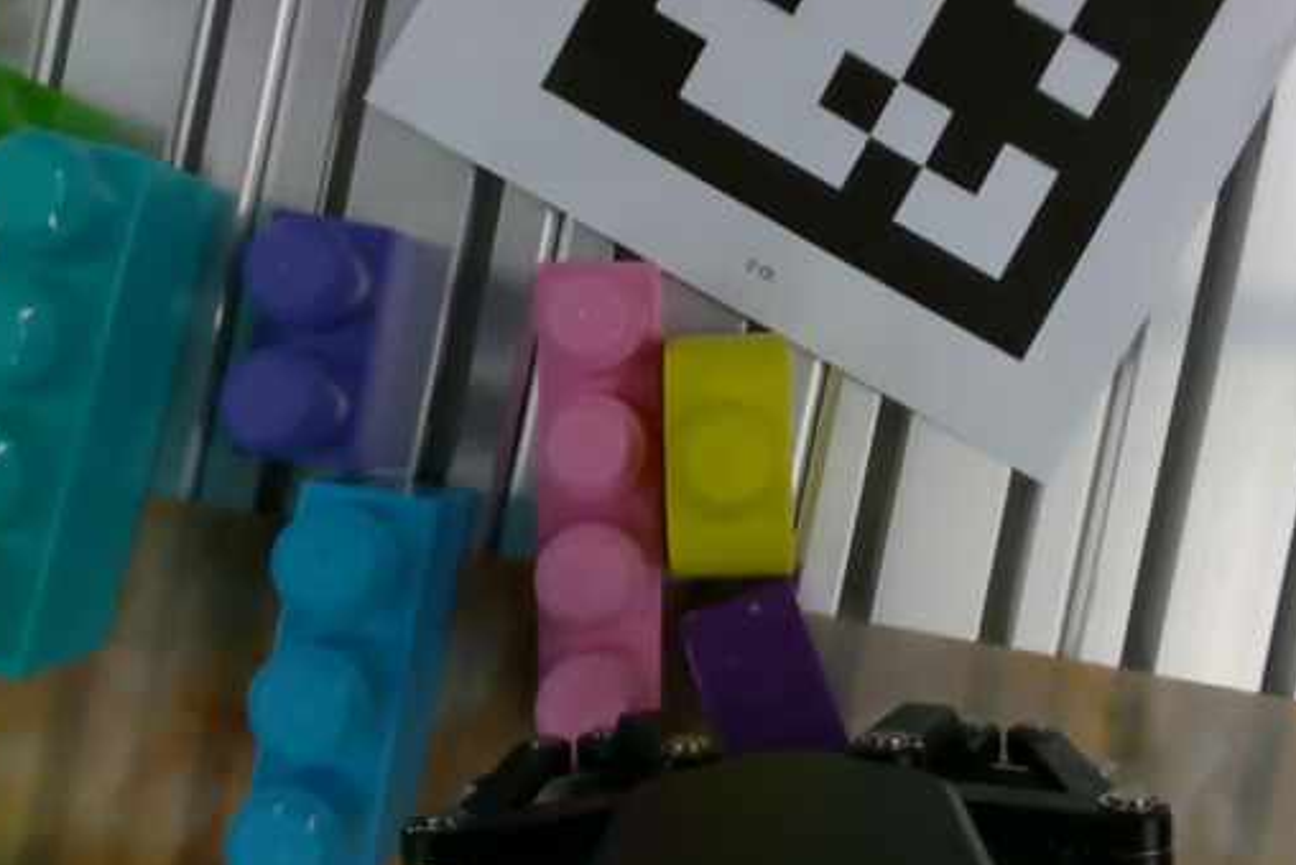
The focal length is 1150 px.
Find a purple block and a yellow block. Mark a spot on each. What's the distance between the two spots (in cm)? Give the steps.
Purple block: at (764, 672), depth ≈ 28.4 cm
Yellow block: at (728, 458), depth ≈ 26.4 cm
Gap across the image ≈ 5.4 cm
Depth gap = 28.4 − 26.4 = 2.0 cm
Straight-line distance = √(gap across the image² + depth gap²) = √(5.4² + 2.0²) = 5.8 cm
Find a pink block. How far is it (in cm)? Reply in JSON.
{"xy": [595, 488], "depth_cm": 27.6}
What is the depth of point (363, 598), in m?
0.257
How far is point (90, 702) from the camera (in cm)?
30.9
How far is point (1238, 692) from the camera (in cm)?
32.3
